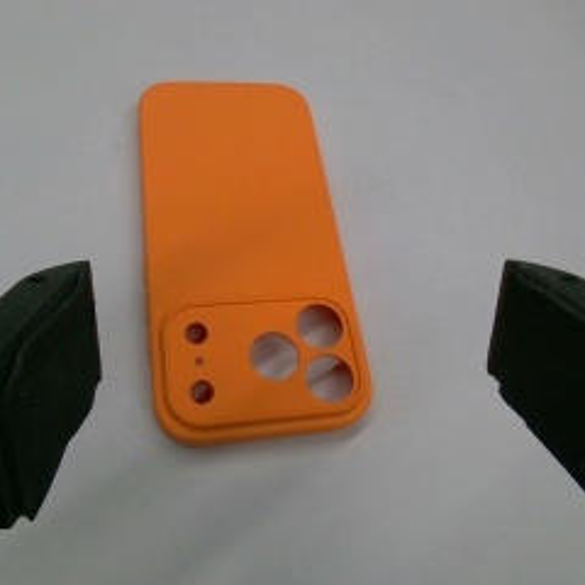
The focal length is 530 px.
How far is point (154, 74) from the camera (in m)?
0.244
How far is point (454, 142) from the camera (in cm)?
25.7
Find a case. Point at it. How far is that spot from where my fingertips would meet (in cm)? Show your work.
Where the fingertips would meet: at (286, 269), depth: about 10.8 cm
Case: at (244, 257), depth: about 19.9 cm
Ahead = object depth - fingertip depth = 19.9 - 10.8 = 9.1 cm
Right of the fingertips: about -1.2 cm
Down from the fingertips: about -0.9 cm
Distance = sqrt(ahead^2 + right^2 + down^2) = sqrt(9.1^2 + (-1.2)^2 + (-0.9)^2) = 9.2 cm
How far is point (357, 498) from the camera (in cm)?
18.0
